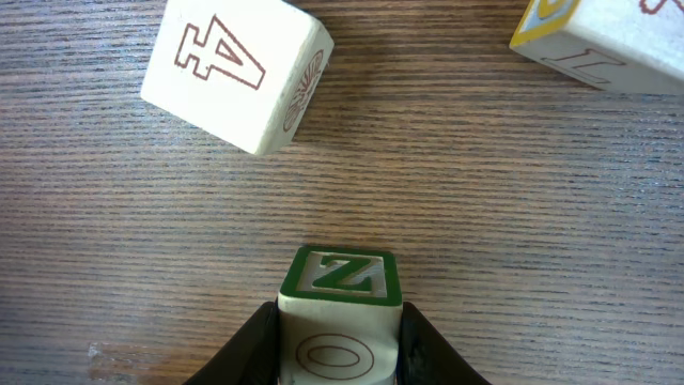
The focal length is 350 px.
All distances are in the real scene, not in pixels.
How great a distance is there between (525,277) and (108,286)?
14.0 centimetres

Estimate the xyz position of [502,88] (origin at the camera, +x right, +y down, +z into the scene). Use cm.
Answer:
(4.5, -2.8, 9.4)

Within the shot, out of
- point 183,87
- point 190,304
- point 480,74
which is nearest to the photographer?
point 183,87

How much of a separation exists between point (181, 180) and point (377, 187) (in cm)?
6.2

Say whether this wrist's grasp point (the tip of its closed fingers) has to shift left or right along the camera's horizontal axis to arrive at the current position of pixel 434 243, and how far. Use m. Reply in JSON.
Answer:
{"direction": "right", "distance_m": 0.030}

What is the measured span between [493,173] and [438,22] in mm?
44

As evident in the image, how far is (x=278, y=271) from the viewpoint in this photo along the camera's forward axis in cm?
11.4

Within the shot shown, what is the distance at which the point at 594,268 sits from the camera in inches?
4.09

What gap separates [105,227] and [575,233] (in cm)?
15.0

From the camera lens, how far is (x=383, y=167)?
102 millimetres

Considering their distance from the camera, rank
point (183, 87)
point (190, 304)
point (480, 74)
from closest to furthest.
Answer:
point (183, 87)
point (480, 74)
point (190, 304)

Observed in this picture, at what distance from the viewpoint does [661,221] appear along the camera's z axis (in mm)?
99

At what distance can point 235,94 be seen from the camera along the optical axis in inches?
2.76

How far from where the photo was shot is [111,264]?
0.119 meters

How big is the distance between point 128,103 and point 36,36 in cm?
3.2

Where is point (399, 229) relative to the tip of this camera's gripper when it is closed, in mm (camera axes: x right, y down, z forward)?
(19, -23, 12)

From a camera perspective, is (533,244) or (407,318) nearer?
(407,318)

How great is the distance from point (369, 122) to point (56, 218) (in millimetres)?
111

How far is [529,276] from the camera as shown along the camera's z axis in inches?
4.19

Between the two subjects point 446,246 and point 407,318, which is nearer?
point 407,318

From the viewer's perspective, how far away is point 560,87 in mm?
92

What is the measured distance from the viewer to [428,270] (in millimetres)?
109

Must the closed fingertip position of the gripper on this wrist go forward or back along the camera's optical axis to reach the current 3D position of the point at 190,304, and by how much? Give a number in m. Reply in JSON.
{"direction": "forward", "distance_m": 0.026}

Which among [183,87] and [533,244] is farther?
[533,244]

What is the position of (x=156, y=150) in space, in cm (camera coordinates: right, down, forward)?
(-5.7, -1.3, 10.7)

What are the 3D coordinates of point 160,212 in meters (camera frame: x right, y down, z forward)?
(-0.058, 0.007, 0.113)

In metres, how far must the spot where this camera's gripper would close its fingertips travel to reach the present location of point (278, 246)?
0.031
